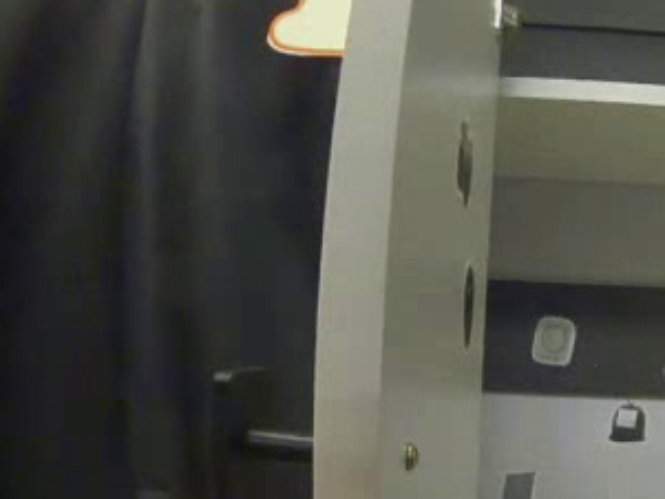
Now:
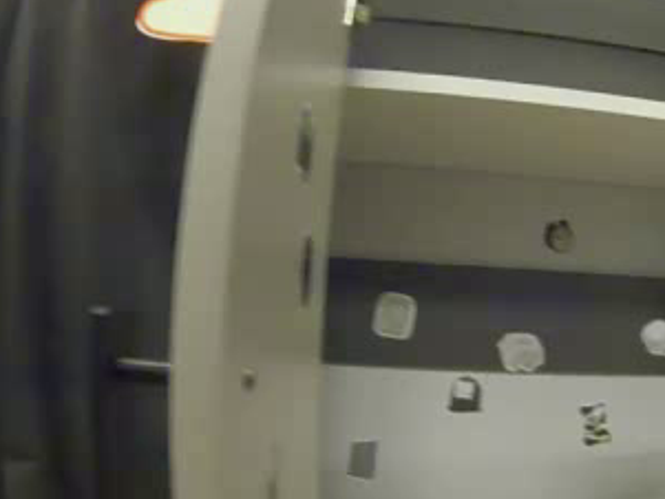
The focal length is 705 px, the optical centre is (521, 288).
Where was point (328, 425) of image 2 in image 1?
[485, 457]
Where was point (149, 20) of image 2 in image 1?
[279, 36]
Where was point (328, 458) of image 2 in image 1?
[484, 491]
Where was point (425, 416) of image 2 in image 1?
[585, 446]
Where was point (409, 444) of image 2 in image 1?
[568, 476]
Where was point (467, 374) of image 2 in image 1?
[630, 401]
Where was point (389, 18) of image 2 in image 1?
[539, 24]
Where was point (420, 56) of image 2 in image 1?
[575, 63]
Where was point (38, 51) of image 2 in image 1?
[164, 70]
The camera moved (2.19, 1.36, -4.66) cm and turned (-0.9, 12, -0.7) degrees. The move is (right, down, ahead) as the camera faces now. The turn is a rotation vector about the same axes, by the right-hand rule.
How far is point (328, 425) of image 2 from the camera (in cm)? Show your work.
In image 1: (485, 457)
Lens distortion: too large to triangulate
Depth ≈ 73.5 cm
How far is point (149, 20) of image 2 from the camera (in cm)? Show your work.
In image 1: (279, 36)
Lens distortion: too large to triangulate
Depth ≈ 74.9 cm
